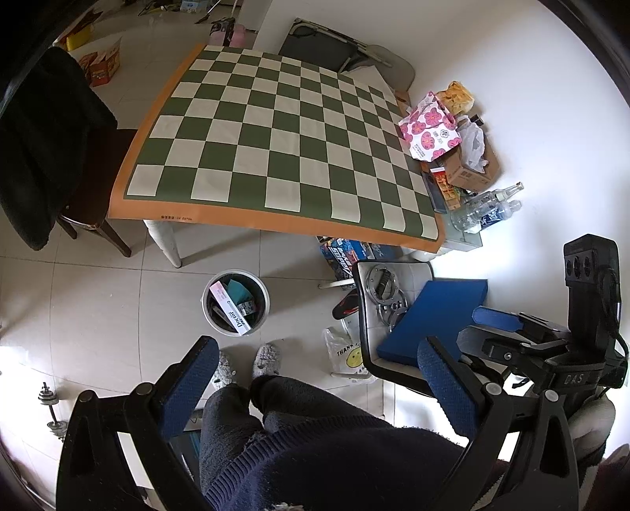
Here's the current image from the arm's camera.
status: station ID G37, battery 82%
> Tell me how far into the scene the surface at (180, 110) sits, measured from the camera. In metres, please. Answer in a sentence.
As far as I can tell, the surface at (180, 110) is 0.42m from the camera.
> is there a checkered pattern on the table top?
Yes, there is.
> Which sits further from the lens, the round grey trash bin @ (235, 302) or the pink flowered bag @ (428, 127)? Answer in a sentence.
Of the pink flowered bag @ (428, 127) and the round grey trash bin @ (235, 302), the more distant from the viewpoint is the round grey trash bin.
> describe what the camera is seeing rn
A top-down view of a room with a green and white checkered table, a round bin on a tiled floor, assorted items by the wall, a person's legs and feet, and black gripper parts near the bottom.
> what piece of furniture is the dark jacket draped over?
A brown chair.
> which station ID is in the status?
The station ID is G37.
